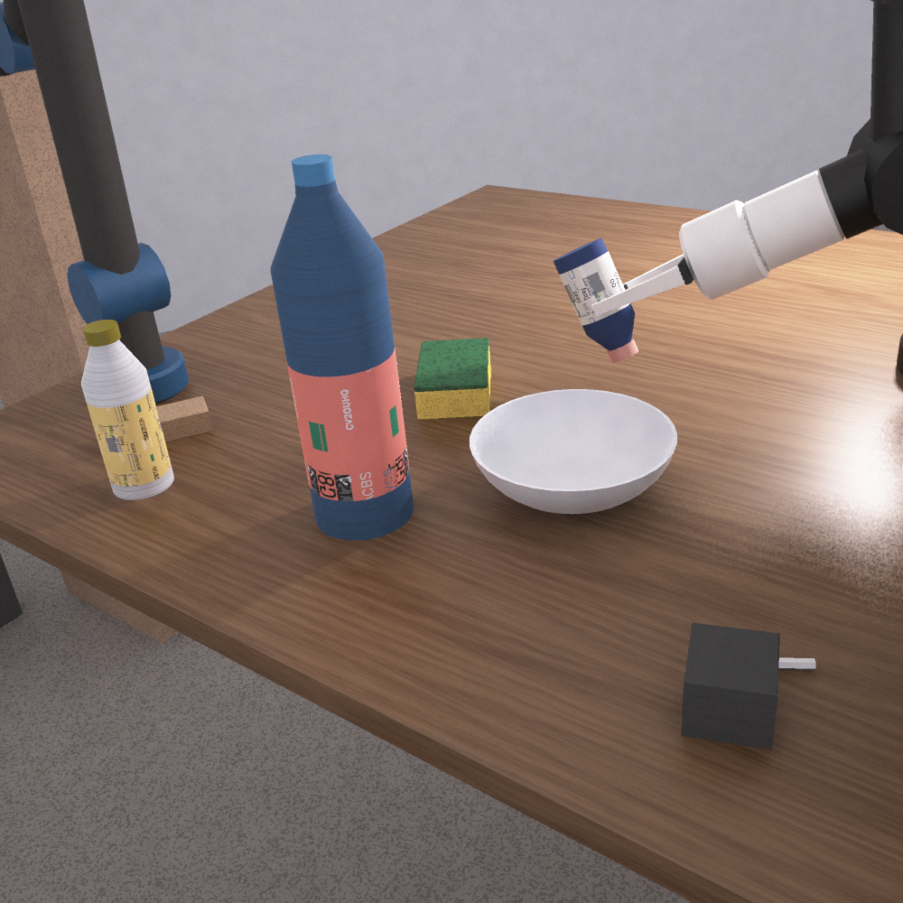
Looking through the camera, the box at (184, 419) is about 1.030 m away.
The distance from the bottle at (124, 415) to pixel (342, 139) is 2.984 m.
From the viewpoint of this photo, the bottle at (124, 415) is 0.898 m away.
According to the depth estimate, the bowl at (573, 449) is 0.939 m from the camera.
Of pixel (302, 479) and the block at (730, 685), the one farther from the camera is pixel (302, 479).
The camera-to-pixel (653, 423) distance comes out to 0.903 m.
